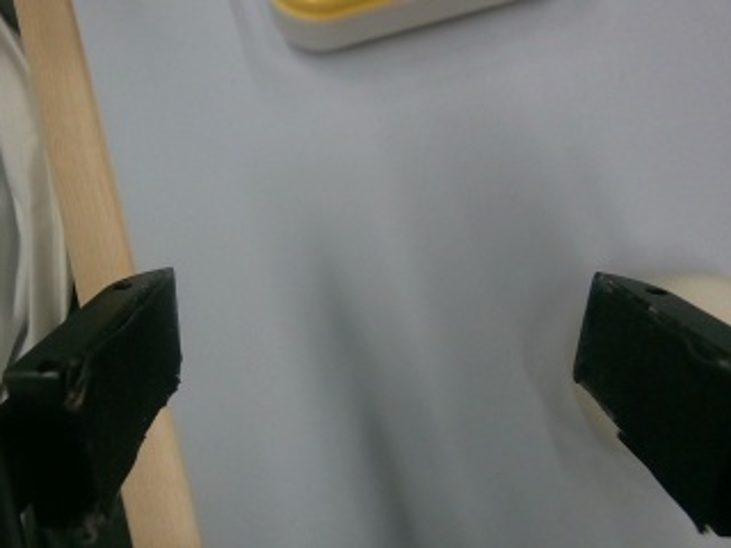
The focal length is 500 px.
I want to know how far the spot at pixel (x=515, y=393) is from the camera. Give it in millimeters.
Approx. 196 mm.
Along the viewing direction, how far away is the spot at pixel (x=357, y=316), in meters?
Approx. 0.197 m.
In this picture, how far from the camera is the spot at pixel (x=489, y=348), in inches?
Approx. 7.8 in.
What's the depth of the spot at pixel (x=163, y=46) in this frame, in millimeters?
Approx. 211 mm.
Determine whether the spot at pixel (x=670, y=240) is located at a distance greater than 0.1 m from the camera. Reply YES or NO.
YES.
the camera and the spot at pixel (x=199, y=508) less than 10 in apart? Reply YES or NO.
YES.
